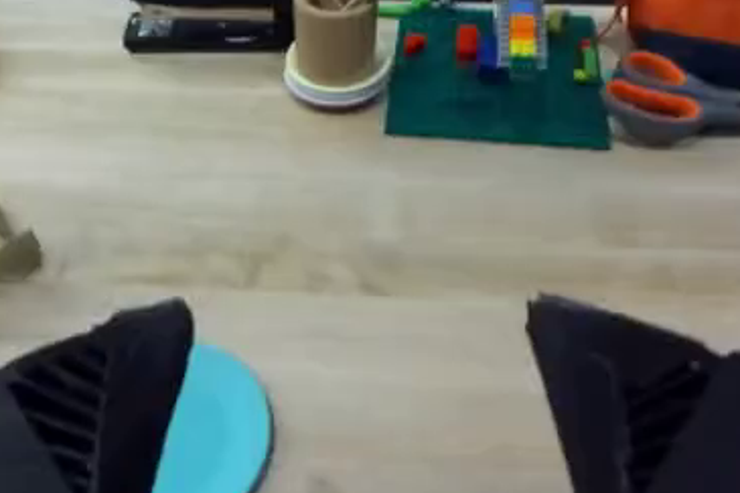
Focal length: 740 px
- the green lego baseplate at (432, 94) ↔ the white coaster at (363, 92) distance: 54 mm
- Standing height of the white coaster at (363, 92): 21 mm
